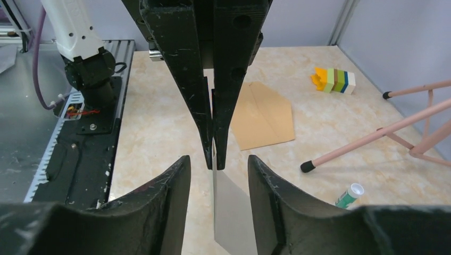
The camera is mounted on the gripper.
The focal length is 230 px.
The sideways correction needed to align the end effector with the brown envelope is 9.3 cm to the right.
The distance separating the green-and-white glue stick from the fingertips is 29.4 cm.
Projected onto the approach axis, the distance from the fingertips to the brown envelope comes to 29.2 cm.
